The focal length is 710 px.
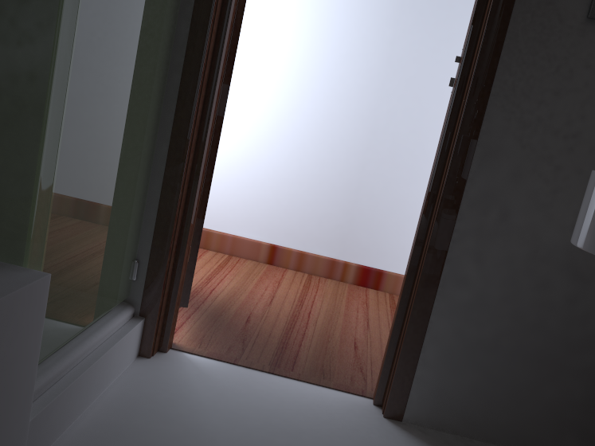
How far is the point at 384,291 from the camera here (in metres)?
3.68

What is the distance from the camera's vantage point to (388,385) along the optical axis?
2195 mm

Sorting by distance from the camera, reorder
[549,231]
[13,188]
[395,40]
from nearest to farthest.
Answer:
1. [13,188]
2. [549,231]
3. [395,40]

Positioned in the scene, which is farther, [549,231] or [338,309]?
[338,309]

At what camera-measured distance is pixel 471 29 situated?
2029 mm

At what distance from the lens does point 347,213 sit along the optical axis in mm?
3666

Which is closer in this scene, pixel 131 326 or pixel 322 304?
pixel 131 326

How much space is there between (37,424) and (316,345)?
1323mm

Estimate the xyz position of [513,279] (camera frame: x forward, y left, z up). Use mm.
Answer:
(2047, -624, -165)

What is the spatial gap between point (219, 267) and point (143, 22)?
1828 mm

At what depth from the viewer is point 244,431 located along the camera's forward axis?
1.87 m

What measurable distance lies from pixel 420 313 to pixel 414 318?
0.03 metres

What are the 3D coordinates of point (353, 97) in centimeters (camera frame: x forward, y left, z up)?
(358, -28, 63)

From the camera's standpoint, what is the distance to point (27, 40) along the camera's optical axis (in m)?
1.33

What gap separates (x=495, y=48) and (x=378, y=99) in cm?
162

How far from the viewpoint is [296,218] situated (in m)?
3.70

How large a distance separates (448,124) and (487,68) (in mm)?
194

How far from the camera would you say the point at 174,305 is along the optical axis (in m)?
2.25

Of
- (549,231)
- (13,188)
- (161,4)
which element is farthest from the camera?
(549,231)

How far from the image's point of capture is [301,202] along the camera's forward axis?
145 inches

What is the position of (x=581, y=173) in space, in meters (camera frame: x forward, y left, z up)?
(1.98, -0.79, 0.14)

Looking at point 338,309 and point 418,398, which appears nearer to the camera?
point 418,398

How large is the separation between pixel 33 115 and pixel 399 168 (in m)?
2.47
